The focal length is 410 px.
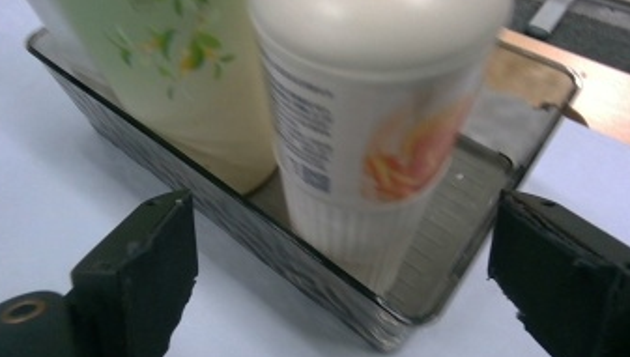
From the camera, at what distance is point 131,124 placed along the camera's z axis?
195 millimetres

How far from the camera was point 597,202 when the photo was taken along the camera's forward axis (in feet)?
0.81

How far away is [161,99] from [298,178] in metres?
0.09

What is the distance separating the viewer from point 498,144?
0.26 m

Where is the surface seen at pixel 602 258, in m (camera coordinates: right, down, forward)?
(0.048, 0.013, 0.068)

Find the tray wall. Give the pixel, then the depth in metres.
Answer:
(286,249), 0.176 metres

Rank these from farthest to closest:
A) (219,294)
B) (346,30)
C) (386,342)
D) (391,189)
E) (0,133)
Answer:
1. (0,133)
2. (219,294)
3. (386,342)
4. (391,189)
5. (346,30)

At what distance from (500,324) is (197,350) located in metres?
0.16

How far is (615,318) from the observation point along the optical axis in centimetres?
6.5

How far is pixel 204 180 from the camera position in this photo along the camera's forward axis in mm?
181

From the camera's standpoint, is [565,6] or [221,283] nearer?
[221,283]

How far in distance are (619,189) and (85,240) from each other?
12.95 inches

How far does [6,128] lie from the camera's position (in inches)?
11.66

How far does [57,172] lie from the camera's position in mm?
273

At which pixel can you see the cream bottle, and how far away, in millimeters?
(380, 105), 81 millimeters

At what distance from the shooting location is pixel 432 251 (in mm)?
233

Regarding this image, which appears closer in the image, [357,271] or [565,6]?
[357,271]

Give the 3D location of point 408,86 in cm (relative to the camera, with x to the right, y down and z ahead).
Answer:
(1.8, -1.7, 7.7)

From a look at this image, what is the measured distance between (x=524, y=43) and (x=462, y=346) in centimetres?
26.6
